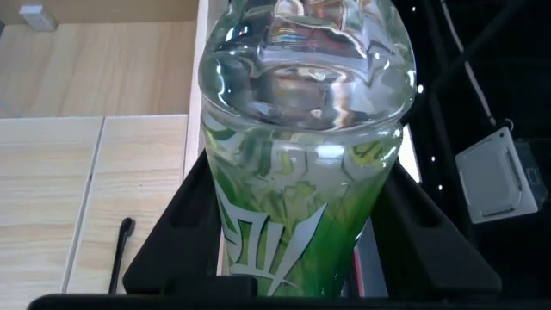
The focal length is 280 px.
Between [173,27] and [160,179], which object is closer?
[160,179]

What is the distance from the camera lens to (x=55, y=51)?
1.20m

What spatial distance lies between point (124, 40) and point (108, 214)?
44.47 inches

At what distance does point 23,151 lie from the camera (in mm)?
386

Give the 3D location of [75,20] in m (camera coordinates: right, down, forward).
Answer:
(-0.828, -0.552, 1.168)

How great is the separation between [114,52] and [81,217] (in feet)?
3.54

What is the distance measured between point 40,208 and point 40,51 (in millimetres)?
1213

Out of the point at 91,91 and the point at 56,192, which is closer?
the point at 56,192

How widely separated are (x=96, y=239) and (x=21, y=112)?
1.07 metres

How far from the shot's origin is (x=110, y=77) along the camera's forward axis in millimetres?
1130

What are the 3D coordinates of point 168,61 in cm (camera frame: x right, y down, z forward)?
(-43.6, -37.7, 116.4)

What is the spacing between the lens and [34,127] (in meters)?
0.40

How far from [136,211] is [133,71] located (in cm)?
98.4

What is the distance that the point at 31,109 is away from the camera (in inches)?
41.93

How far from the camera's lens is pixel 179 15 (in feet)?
3.90

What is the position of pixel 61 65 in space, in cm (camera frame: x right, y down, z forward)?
(-88.1, -36.3, 116.1)

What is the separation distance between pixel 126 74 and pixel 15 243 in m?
0.95

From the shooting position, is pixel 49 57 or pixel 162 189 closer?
pixel 162 189

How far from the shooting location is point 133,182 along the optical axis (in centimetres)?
36.1

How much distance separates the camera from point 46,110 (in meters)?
1.06

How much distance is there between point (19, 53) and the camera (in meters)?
1.19
